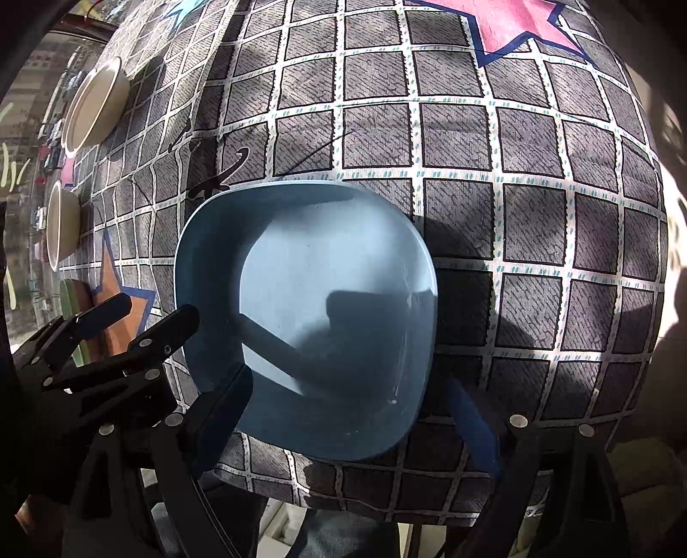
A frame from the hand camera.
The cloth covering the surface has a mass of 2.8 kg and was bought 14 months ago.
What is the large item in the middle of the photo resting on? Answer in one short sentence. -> The blue dish is resting on a checked cloth.
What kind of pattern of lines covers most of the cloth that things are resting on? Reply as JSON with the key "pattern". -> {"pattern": "grid"}
How far into the scene is the blue plate @ (308, 318), counting from the camera (meters)? -> 0.135 m.
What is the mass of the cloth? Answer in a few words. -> 2.8 kg
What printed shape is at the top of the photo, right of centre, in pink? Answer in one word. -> Star
